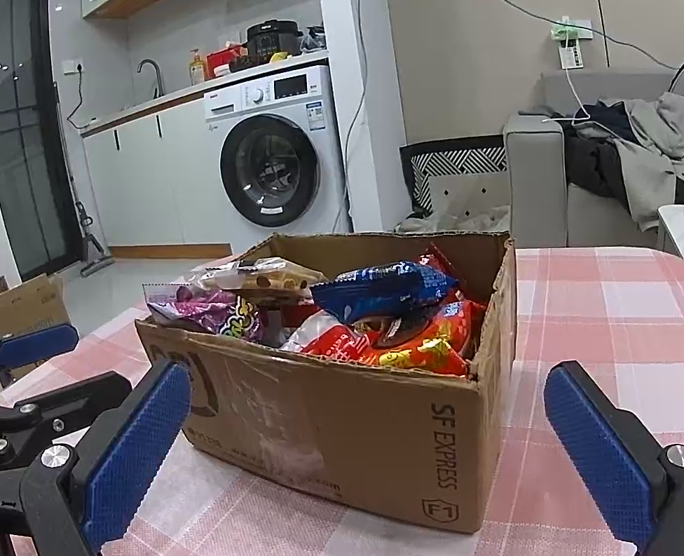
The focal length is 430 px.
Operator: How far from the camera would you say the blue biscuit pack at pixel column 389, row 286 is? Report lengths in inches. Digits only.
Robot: 9.1
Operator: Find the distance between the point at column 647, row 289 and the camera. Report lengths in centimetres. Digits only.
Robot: 38.8
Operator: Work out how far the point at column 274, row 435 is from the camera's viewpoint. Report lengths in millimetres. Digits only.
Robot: 224
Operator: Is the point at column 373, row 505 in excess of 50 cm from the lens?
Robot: No.
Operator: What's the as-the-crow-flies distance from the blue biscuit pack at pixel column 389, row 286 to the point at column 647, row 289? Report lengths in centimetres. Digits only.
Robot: 34.6
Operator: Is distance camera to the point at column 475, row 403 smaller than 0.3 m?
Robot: Yes.
